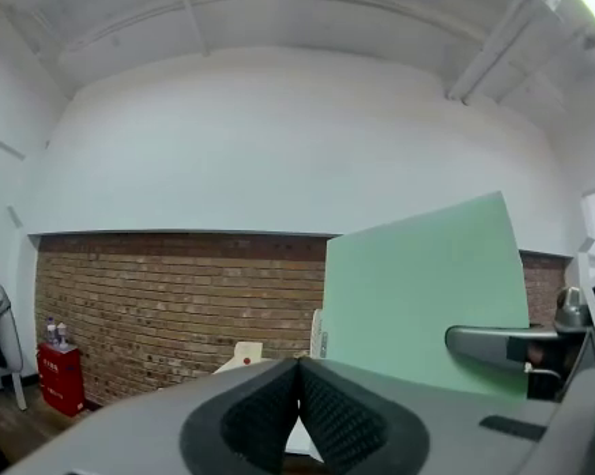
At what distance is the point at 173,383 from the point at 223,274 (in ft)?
2.64

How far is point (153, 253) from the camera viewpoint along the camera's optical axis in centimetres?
117.4

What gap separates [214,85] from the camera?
1327 millimetres

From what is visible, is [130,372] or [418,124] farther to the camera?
[418,124]

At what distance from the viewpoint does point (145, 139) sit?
1.21 meters

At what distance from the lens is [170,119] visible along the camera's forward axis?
124.7cm

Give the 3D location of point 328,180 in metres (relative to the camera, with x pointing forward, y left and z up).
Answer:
(1.186, -0.182, 0.336)

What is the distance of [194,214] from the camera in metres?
1.10

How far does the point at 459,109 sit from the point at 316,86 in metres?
1.29

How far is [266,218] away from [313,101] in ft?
3.02

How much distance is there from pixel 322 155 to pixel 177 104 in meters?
1.15

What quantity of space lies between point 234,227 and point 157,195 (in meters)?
0.56

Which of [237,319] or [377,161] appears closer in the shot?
[237,319]

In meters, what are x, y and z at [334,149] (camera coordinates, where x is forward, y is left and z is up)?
(1.236, -0.228, 0.554)

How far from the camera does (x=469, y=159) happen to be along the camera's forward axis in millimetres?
1297

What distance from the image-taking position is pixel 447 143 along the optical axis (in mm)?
1315

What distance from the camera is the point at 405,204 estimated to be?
1.18m

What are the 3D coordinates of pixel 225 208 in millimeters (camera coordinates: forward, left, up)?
(1119, 404, 165)

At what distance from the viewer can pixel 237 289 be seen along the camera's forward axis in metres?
1.15

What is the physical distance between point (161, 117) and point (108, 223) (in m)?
0.84
